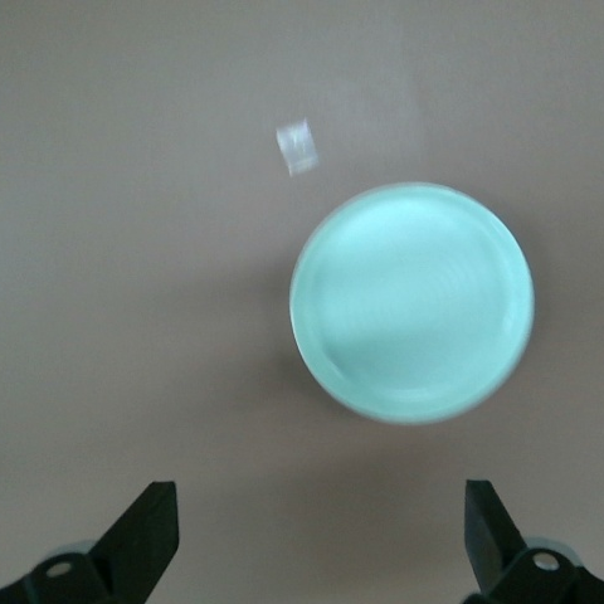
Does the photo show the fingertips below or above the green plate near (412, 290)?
below
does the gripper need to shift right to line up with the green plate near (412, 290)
yes
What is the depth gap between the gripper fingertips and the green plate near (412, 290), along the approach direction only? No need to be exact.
approximately 21 cm
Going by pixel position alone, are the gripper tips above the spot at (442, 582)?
yes
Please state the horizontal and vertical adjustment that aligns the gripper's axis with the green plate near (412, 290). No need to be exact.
right: 5 cm and up: 6 cm
